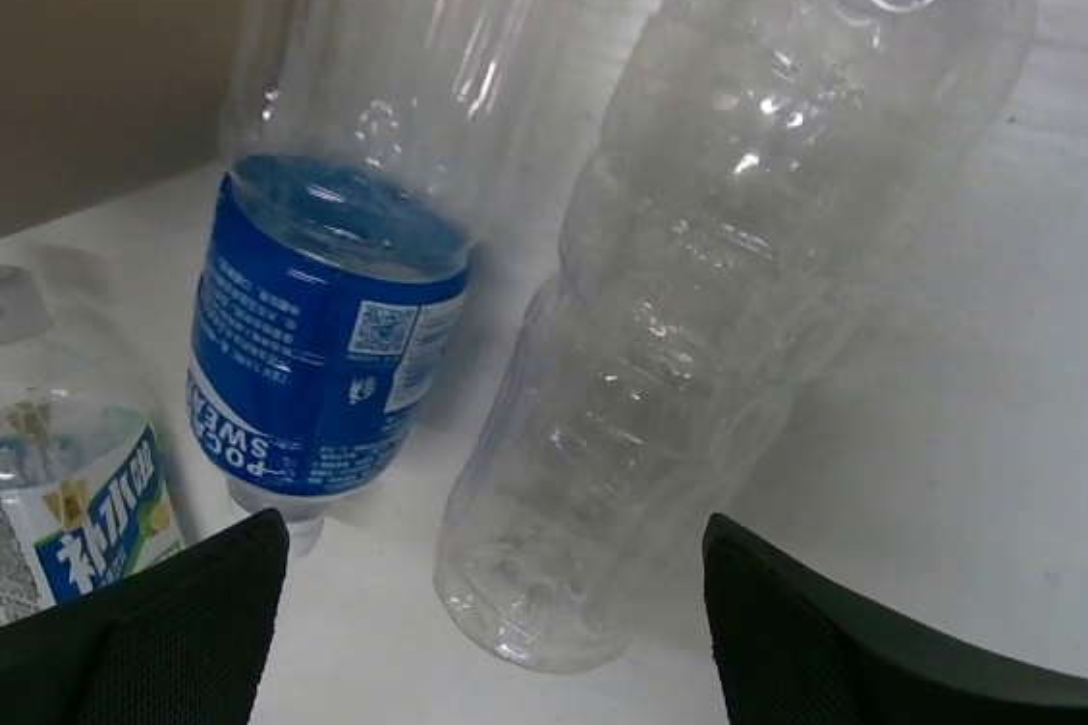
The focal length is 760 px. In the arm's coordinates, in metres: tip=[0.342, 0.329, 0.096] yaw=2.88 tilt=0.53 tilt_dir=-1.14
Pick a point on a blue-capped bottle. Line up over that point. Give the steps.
Blue-capped bottle: at (377, 110)
Spot straight below the gripper: (603, 381)
Offset right in the image ≈ -0.065 m
Offset up in the image ≈ 0.070 m
Image right, in the arm's axes = (cos(yaw), sin(yaw)) = (cos(2.88), sin(2.88)) = (-0.966, 0.259)
Image up, in the arm's axes = (-sin(yaw), cos(yaw)) = (-0.259, -0.966)
Move = offset right * image right + offset up * image up = -0.065 * (-0.966, 0.259) + 0.070 * (-0.259, -0.966) = (0.045, -0.084) m
Target = tip + move = (0.342, 0.329) + (0.045, -0.084) = (0.387, 0.245) m
Length of the move = sqrt(0.045^2 + (-0.084)^2) = 0.095 m
Lined up already (within 0.02 m)? 0.095 >= 0.02, so no
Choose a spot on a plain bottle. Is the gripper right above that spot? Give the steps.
Plain bottle: at (791, 110)
Spot straight below the gripper: (603, 381)
Offset right in the image ≈ 0.041 m
Offset up in the image ≈ 0.073 m
Image right, in the arm's axes = (cos(yaw), sin(yaw)) = (cos(2.88), sin(2.88)) = (-0.966, 0.259)
Image up, in the arm's axes = (-sin(yaw), cos(yaw)) = (-0.259, -0.966)
Move = offset right * image right + offset up * image up = 0.041 * (-0.966, 0.259) + 0.073 * (-0.259, -0.966) = (-0.059, -0.060) m
Target = tip + move = (0.342, 0.329) + (-0.059, -0.060) = (0.283, 0.269) m
Length of the move = sqrt((-0.059)^2 + (-0.060)^2) = 0.084 m
Lined up (within 0.02 m)? 0.084 >= 0.02, so no
